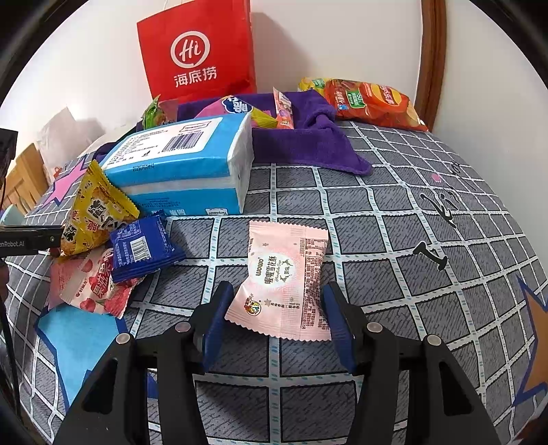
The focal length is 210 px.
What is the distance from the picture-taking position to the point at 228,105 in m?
0.207

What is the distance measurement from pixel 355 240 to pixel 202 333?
0.117 m

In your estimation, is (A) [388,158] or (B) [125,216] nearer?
(B) [125,216]

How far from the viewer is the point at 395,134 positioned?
0.287 metres

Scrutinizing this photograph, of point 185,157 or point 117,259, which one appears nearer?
point 117,259

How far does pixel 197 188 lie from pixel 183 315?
0.292 ft

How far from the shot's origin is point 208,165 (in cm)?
13.0

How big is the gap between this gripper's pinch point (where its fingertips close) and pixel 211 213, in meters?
0.083

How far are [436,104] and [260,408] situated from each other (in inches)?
28.00

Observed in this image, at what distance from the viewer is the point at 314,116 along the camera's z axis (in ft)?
0.805

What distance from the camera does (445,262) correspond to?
0.122 meters

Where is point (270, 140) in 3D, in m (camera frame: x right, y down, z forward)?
(-0.008, -0.095, 0.202)

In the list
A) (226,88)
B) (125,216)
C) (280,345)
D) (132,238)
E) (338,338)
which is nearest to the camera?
(338,338)

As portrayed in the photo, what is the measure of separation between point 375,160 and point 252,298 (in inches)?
8.23

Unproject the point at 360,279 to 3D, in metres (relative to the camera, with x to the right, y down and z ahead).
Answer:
(0.051, 0.030, 0.123)

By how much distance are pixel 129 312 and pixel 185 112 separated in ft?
1.258

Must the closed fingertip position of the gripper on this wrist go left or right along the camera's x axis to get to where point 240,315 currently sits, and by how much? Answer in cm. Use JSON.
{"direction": "left", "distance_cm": 2.0}

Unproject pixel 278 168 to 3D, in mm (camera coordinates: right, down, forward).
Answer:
(0, -66, 210)

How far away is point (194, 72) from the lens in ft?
1.000

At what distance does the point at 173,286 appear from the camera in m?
0.123

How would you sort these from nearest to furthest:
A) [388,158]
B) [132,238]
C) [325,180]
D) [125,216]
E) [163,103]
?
[132,238], [125,216], [325,180], [388,158], [163,103]

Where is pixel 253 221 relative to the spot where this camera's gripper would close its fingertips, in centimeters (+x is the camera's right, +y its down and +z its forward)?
(-1.8, -4.4, 1.8)

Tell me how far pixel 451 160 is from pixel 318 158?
0.813ft

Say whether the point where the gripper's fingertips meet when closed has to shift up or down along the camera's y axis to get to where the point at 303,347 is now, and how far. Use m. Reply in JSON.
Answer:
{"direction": "down", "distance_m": 0.021}

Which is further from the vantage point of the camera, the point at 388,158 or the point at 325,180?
the point at 388,158

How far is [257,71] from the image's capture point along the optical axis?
15.93 inches

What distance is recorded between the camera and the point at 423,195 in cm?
17.4
